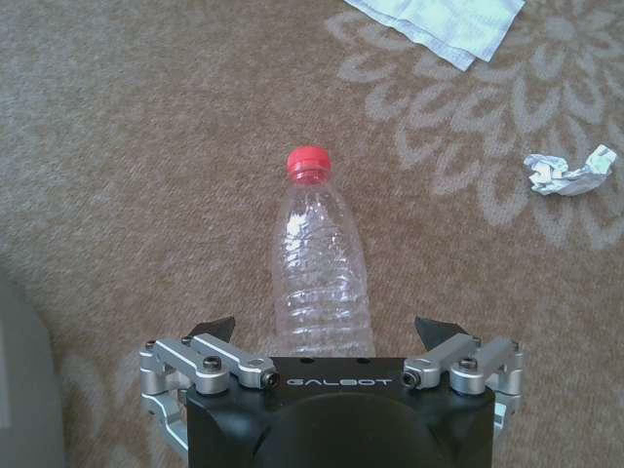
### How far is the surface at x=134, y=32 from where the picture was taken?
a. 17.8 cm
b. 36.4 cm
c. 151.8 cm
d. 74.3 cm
b

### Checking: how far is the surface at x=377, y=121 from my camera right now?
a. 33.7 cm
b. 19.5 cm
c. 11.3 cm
a

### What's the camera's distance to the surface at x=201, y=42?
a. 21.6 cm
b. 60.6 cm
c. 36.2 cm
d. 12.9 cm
c

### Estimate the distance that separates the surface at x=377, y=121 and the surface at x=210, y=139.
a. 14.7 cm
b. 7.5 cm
a

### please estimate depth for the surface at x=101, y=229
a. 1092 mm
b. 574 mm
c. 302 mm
c

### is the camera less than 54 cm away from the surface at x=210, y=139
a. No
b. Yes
b

